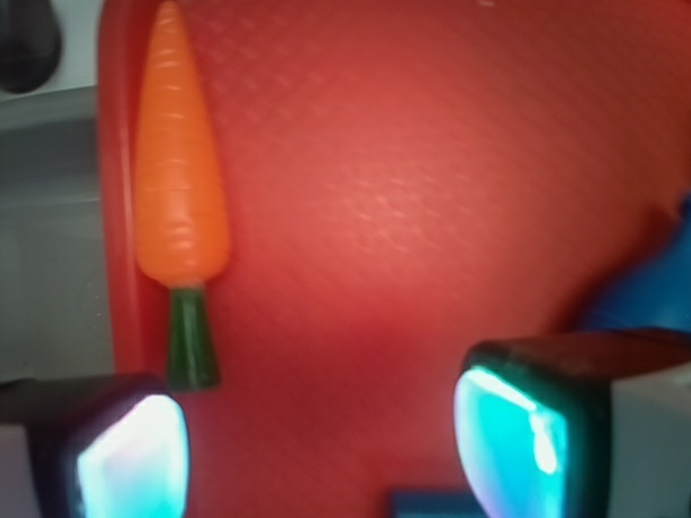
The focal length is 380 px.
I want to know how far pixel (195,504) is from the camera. approx. 0.129m
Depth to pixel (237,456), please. approx. 0.130m
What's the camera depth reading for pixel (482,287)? approx. 0.135m
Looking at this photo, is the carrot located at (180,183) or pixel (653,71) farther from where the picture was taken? pixel (653,71)
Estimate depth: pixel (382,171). approx. 0.133m
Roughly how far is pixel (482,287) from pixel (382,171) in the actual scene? approx. 0.054m
